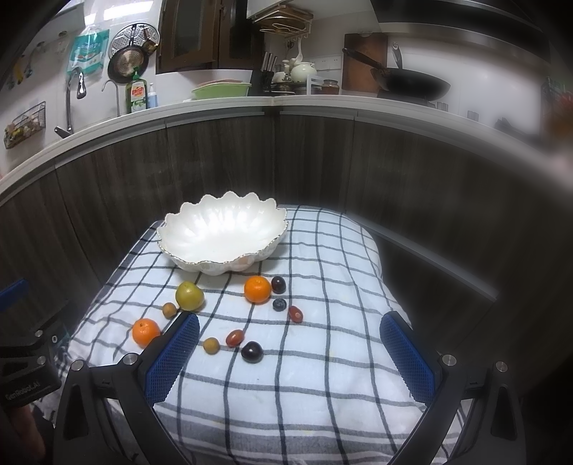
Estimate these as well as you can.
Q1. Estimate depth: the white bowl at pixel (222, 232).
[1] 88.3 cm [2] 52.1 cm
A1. 2

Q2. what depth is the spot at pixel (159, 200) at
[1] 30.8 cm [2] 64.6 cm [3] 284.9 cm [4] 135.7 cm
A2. 2

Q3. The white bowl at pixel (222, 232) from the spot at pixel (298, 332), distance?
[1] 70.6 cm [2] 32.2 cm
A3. 2

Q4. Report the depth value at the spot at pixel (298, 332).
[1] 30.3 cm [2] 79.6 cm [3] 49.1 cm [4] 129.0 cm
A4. 1

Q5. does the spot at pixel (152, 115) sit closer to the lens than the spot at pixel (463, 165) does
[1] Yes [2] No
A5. 2

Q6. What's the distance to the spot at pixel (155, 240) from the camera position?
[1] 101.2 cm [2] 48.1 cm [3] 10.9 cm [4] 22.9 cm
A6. 2

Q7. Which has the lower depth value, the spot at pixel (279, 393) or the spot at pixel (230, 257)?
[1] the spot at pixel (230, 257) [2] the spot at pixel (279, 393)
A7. 2

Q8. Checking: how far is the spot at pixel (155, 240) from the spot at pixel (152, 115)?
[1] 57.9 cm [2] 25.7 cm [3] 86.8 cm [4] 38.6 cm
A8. 4

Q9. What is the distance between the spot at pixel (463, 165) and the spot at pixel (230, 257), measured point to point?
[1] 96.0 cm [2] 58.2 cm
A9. 2

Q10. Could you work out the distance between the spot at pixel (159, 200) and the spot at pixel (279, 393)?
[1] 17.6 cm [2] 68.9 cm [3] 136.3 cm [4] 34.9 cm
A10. 2

